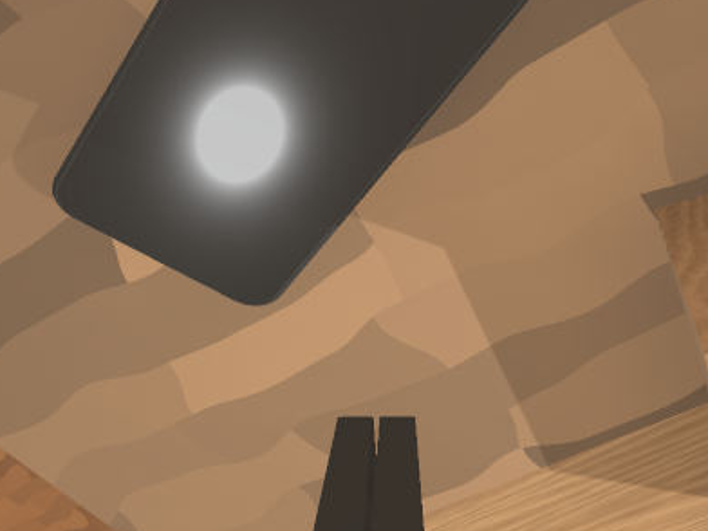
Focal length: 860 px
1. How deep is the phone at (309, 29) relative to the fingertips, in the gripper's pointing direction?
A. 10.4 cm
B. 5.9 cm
A
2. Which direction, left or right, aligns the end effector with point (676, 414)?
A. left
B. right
B
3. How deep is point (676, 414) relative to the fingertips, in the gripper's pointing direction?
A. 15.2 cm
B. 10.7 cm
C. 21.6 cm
B
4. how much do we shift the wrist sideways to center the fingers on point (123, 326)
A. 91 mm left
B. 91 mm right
A
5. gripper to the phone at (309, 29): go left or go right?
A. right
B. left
B
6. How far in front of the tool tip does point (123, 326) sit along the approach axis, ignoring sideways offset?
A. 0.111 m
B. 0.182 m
A
